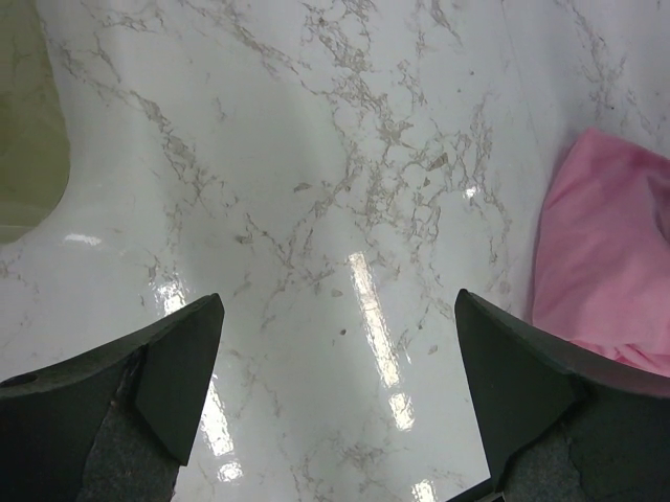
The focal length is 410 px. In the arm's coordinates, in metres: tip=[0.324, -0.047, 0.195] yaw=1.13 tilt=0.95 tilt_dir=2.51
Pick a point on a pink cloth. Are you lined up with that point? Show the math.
Pink cloth: pixel (601, 298)
Spot straight below the gripper: (280, 285)
Gap right in the image ≈ 0.260 m
Gap up in the image ≈ -0.012 m
Image right, in the arm's axes = (cos(yaw), sin(yaw)) = (cos(1.13), sin(1.13)) = (0.427, 0.904)
Image up, in the arm's axes = (-sin(yaw), cos(yaw)) = (-0.904, 0.427)
Move = gap right × image right + gap up × image up = 0.260 × (0.427, 0.904) + (-0.012) × (-0.904, 0.427) = (0.122, 0.230) m
New position = tip + move = (0.324, -0.047) + (0.122, 0.230) = (0.446, 0.183) m
Length of the move = √(0.122² + 0.230²) = 0.260 m
Lined up (within 0.02 m)? 0.260 ≥ 0.02, so no
